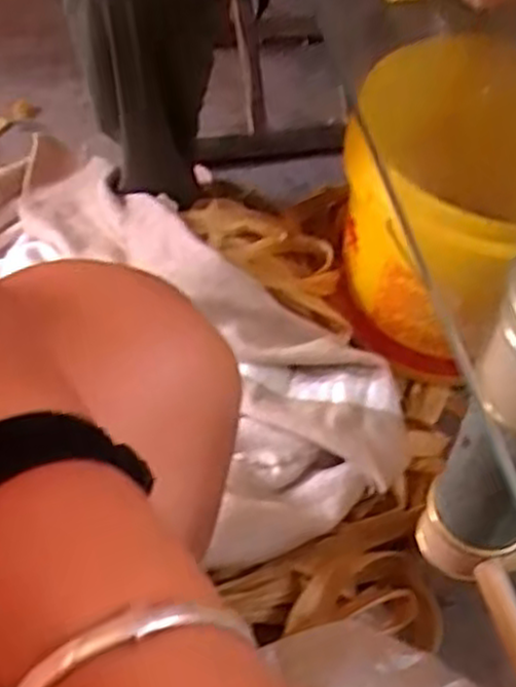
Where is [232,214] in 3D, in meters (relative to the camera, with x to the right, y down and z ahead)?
(-0.024, -0.126, 0.786)

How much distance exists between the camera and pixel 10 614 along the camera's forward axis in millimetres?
190

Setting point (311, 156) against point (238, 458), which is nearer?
point (238, 458)

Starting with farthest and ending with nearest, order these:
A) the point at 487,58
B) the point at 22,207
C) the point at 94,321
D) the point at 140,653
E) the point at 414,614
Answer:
the point at 22,207
the point at 487,58
the point at 414,614
the point at 94,321
the point at 140,653

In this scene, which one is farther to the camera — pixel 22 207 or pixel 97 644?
pixel 22 207

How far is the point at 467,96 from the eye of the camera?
2.470ft

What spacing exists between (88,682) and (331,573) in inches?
20.16

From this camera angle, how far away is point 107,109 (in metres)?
0.709

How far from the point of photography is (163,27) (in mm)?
607

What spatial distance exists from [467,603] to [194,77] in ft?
1.704

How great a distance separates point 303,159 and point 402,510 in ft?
1.673

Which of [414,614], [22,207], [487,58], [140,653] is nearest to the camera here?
[140,653]

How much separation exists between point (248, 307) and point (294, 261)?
148 mm

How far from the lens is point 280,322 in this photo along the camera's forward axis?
0.686 meters

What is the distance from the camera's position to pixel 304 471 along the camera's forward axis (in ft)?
2.145

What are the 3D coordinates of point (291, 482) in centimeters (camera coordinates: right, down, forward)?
(2.8, 11.6, 65.1)

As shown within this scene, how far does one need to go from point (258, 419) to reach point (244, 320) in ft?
0.280

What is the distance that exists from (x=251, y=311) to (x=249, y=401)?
0.251 ft

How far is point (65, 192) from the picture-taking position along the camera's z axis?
88.6 centimetres

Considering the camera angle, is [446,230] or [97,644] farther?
[446,230]

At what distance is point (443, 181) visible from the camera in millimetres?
820

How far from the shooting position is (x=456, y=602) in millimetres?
689

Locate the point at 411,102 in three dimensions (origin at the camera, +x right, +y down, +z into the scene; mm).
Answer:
(145, -226, 753)
